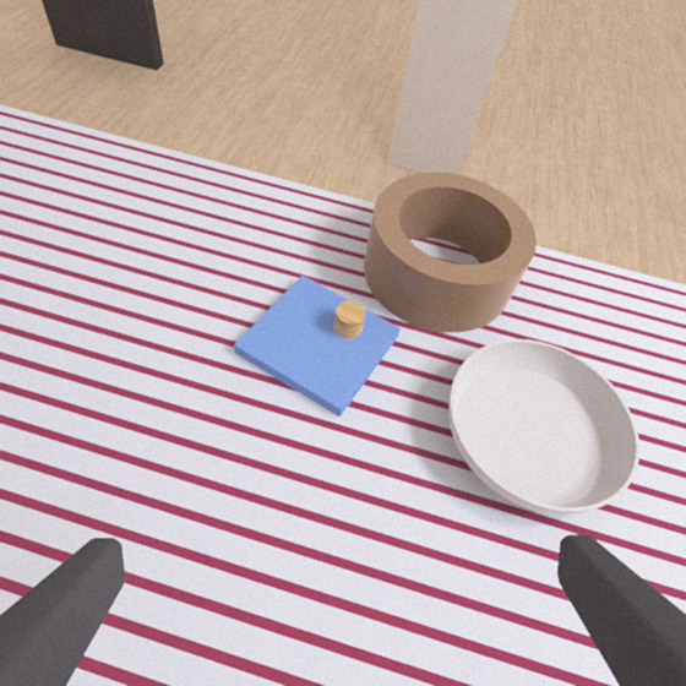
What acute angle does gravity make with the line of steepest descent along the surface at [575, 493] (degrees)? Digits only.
89

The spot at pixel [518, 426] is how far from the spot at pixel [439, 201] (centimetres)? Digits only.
17

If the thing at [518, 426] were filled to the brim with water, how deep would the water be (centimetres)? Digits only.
2

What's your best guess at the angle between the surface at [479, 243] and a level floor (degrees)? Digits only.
90

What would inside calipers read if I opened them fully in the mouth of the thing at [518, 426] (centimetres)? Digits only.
10

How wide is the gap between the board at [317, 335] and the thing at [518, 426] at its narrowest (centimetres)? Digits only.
5

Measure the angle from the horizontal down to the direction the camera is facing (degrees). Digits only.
54

